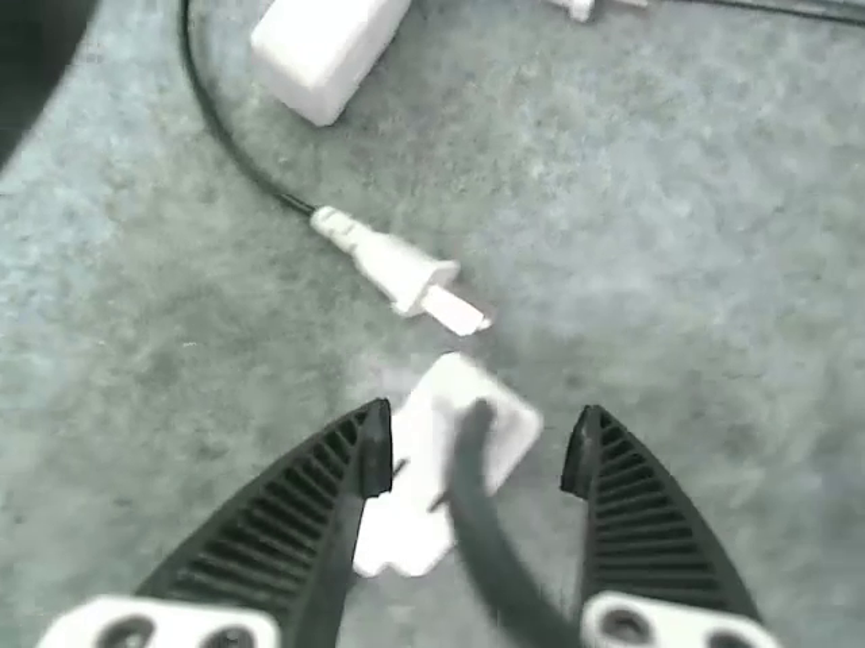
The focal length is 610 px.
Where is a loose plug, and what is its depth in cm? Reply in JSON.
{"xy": [393, 270], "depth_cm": 16.8}
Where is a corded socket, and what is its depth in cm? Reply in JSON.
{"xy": [503, 429], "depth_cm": 16.2}
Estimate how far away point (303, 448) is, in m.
0.110
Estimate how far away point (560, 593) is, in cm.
16.3
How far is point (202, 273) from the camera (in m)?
0.187
